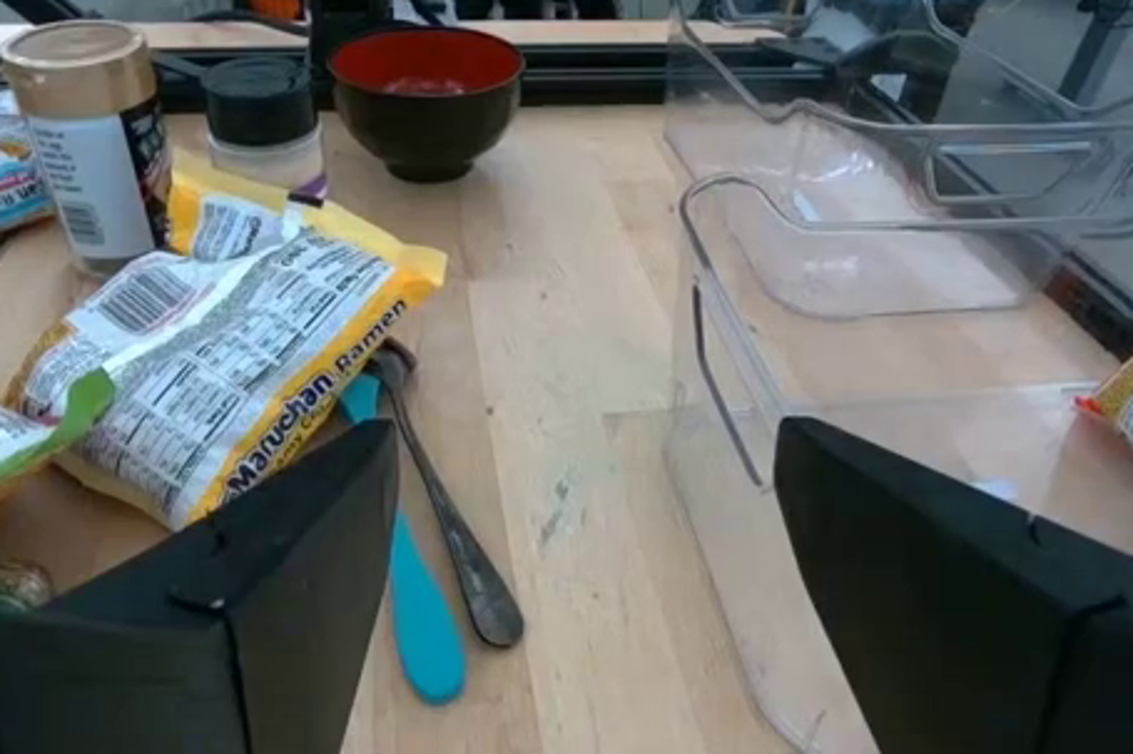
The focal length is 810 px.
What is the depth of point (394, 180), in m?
0.489
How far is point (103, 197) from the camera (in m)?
0.364
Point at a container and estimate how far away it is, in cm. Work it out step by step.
Pixel: (73, 65)
Edges: (37, 164), (160, 115)
Span in pixels = sqrt((160 - 37)^2 + (164 - 115)^2) = 132 px
Actual span ≈ 5.6 cm
Depth = focal length * actual span / span in pixels = 810 * 5.6 / 132 = 34.4 cm
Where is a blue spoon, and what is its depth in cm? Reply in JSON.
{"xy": [422, 618], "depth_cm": 25.3}
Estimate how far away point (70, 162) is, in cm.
35.2
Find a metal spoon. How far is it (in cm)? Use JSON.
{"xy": [489, 600], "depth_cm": 26.1}
